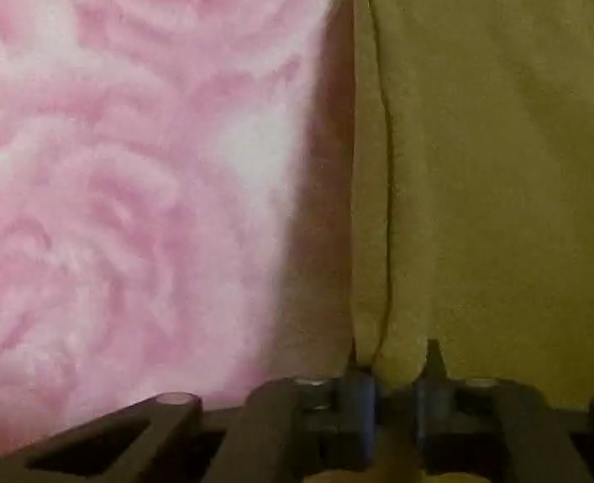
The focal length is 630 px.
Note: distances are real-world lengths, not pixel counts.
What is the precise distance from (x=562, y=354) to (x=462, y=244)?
0.058 metres

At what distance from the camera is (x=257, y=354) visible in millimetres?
177

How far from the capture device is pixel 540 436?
0.271 feet

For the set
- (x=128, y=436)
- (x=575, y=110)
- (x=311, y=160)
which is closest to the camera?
(x=128, y=436)

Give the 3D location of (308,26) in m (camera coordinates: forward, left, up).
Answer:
(0.212, -0.003, 0.075)

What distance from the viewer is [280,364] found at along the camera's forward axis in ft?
0.587

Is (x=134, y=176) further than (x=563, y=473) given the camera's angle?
Yes

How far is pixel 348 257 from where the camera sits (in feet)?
0.640

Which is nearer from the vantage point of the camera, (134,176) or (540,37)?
(134,176)

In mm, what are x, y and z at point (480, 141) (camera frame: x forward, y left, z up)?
(211, -64, 35)

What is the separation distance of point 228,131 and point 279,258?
0.136 ft

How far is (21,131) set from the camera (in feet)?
0.527

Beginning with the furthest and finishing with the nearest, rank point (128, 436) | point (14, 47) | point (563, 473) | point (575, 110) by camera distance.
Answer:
point (575, 110) > point (14, 47) > point (128, 436) > point (563, 473)

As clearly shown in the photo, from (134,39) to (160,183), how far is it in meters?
0.047

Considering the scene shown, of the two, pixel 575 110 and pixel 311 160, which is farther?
pixel 575 110

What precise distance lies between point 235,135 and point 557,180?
12.2cm

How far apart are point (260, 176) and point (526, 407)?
0.117m

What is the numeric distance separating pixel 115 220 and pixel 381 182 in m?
0.073

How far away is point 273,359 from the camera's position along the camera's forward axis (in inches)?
7.02

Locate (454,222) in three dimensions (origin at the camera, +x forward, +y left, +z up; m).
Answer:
(0.198, -0.050, 0.006)

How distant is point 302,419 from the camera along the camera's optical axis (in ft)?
0.333

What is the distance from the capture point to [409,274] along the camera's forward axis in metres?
0.152

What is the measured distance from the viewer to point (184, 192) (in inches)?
7.03
